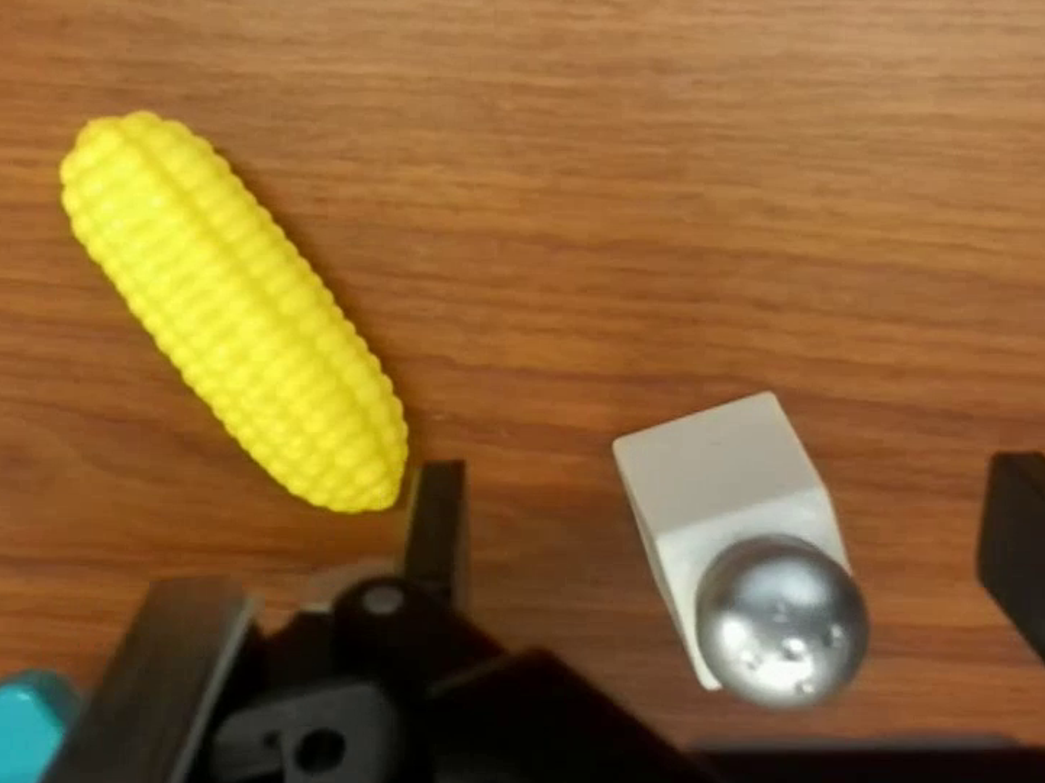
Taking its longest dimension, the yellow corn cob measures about 4in.
